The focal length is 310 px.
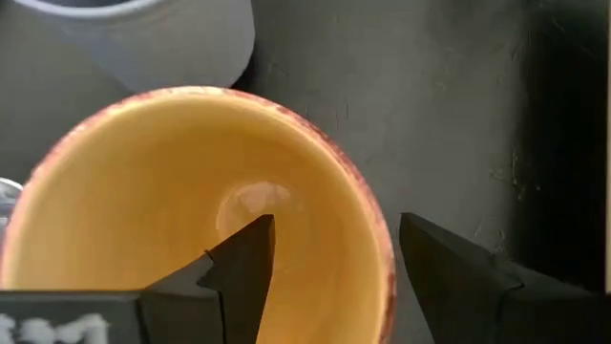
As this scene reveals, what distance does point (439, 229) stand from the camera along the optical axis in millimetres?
90

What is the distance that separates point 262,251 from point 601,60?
270mm

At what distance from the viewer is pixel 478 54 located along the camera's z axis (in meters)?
0.208

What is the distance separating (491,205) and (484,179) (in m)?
0.017

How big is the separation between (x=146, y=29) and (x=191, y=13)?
18 mm

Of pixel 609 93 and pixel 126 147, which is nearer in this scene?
pixel 126 147

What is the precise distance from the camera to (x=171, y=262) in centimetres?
12.3

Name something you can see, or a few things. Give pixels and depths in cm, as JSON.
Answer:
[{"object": "orange cup", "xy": [191, 191], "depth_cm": 12.6}]

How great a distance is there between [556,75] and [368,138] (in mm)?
141

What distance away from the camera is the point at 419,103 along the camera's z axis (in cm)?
19.9

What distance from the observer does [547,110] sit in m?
0.202

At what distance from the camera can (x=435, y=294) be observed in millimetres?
81

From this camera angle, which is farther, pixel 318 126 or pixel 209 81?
pixel 318 126

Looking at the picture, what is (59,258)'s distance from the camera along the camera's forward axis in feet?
0.260

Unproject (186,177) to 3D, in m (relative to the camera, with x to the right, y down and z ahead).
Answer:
(-0.046, 0.002, 0.117)

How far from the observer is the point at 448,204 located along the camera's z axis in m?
0.186

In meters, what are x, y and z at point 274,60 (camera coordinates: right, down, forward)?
(-0.021, -0.073, 0.199)

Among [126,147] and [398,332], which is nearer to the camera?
[126,147]
